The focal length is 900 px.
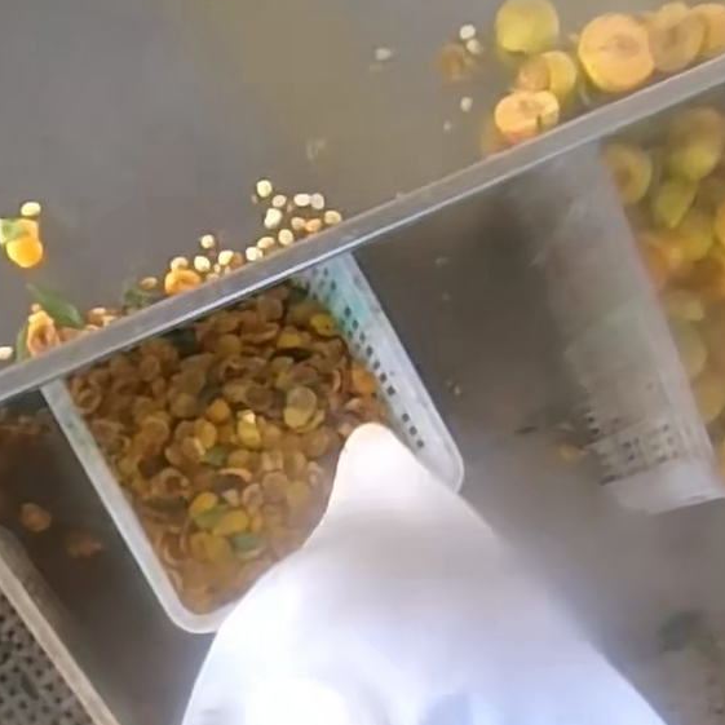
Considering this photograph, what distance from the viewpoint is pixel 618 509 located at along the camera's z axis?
123.6 cm

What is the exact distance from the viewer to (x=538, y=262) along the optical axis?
126.1 cm

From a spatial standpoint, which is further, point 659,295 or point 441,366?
point 441,366

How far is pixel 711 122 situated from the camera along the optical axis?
3.808 feet

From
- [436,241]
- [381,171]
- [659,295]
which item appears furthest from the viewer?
[436,241]

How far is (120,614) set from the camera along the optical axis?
1.146 meters

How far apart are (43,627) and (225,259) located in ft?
1.340

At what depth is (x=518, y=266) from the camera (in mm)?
1270

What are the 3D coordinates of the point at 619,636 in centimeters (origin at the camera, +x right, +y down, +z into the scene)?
(34.9, 37.6, 120.3)

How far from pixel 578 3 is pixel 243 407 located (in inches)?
20.78

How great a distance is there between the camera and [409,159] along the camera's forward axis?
3.096 feet

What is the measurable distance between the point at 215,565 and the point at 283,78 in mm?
502

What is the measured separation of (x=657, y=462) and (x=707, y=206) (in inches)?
16.01

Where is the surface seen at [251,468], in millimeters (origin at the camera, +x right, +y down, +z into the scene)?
(-125, 120, 982)

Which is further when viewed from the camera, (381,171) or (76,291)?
(381,171)

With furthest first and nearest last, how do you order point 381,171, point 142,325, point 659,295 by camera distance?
point 659,295 > point 381,171 > point 142,325

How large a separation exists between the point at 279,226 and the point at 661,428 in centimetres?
55.7

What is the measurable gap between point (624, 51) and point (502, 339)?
42.0cm

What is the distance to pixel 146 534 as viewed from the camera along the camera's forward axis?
0.962 meters

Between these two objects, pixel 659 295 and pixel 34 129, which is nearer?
pixel 34 129

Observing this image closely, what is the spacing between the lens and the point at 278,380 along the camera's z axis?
104.2cm

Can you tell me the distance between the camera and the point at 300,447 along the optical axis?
1004 mm

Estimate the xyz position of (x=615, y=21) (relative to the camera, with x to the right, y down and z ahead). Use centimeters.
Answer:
(23.8, -31.4, 97.5)
